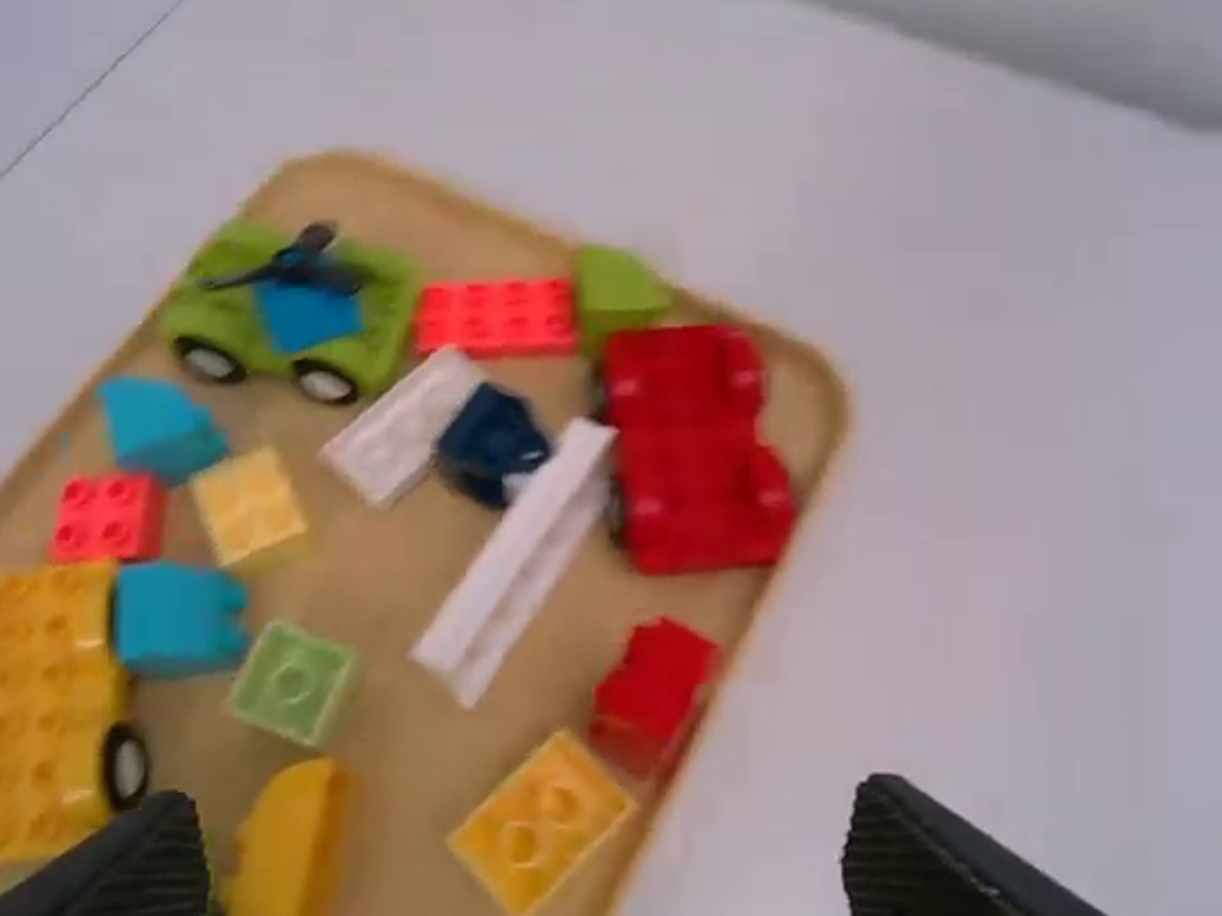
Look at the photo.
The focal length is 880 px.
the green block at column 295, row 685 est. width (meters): 0.036
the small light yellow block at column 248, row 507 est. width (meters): 0.034
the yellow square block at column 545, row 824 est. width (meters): 0.033
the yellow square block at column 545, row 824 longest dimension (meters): 0.049
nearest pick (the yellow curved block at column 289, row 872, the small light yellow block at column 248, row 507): yellow curved block
